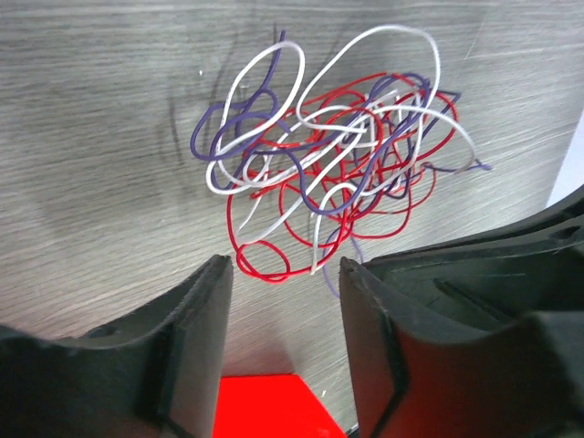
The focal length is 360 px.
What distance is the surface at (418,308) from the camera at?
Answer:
9.1 cm.
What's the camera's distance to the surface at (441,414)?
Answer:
5.9 cm.
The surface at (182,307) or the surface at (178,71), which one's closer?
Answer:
The surface at (182,307).
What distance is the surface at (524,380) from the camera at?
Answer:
3.9 cm.
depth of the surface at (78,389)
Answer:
4.7 cm.
